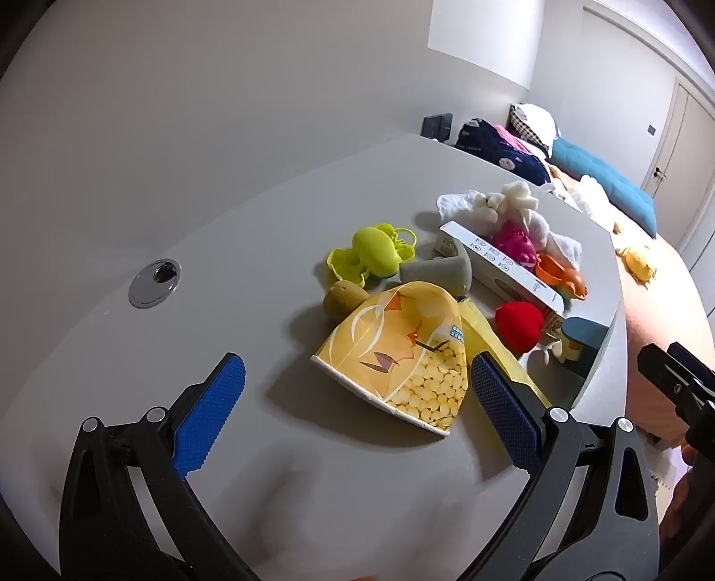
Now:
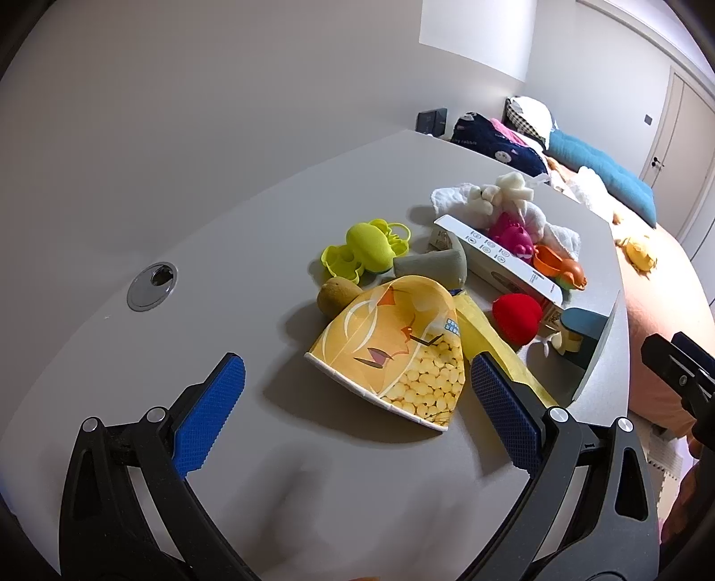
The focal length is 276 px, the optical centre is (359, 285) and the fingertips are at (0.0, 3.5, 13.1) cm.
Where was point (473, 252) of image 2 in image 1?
[477, 260]
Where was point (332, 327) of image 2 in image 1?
[338, 331]
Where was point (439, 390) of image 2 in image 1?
[443, 395]
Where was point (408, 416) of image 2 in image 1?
[411, 421]
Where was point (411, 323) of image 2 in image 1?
[417, 329]
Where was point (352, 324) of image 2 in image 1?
[359, 328]
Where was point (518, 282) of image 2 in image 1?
[520, 290]
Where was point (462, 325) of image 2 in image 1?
[466, 332]
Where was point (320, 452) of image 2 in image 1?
[324, 454]
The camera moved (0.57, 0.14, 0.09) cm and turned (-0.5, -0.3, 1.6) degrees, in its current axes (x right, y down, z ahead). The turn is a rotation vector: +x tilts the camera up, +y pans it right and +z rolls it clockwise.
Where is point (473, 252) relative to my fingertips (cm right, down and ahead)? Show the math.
In image 1: (477, 260)
Lens distortion: small
Without the rotation = (477, 260) rotated by (0.5, 0.3, -1.6) degrees = (478, 254)
Disparity in x = 478 - 473 = 5 px, too small to triangulate
Estimated depth ≈ 24.2 cm
Right of the camera ≈ 10.6 cm
Down from the camera ≈ -3.1 cm
From the fingertips = (right, down, depth) - fingertips = (10.6, -3.1, 24.2) - (0.0, 3.5, 13.1) = (10.6, -6.6, 11.1) cm
Would closing now pinch that exact spot? no
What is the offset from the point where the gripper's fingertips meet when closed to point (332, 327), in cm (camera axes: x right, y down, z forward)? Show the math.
In image 1: (338, 331)
Lens distortion: small
Without the rotation = (338, 331) rotated by (0.5, 0.3, -1.6) degrees = (341, 329)
Disparity in x = 341 - 332 = 9 px, too small to triangulate
Estimated depth ≈ 16.0 cm
Right of the camera = (x - centre x) × depth / focal length = (332 - 359) × 16.0 / 276 = -1.6 cm
Down from the camera = (y - centre y) × depth / focal length = (327 - 285) × 16.0 / 276 = 2.4 cm
From the fingertips = (right, down, depth) - fingertips = (-1.6, 2.4, 16.0) - (0.0, 3.5, 13.1) = (-1.6, -1.1, 2.9) cm
Would closing now pinch that exact spot? no
